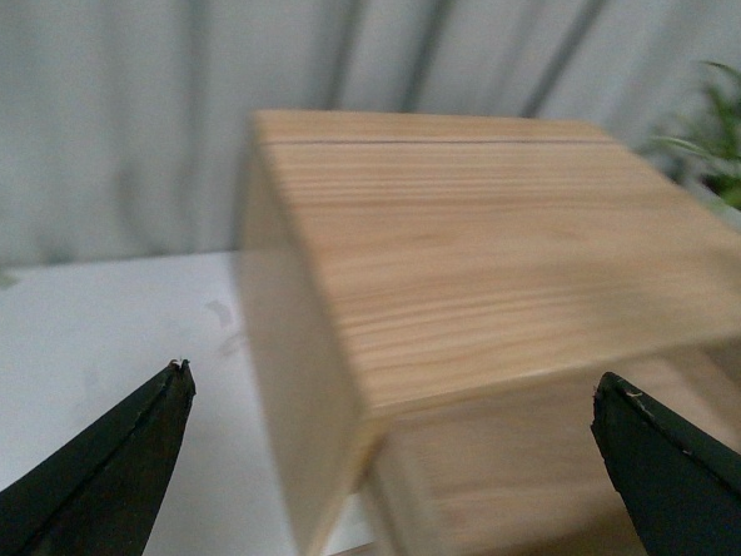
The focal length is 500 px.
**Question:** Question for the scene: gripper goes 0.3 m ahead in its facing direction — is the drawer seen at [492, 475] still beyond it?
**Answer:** no

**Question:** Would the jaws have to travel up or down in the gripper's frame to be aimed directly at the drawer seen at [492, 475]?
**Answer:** down

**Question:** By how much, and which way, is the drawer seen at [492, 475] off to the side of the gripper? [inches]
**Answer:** right 3.3 in

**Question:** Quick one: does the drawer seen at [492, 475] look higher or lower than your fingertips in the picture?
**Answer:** lower

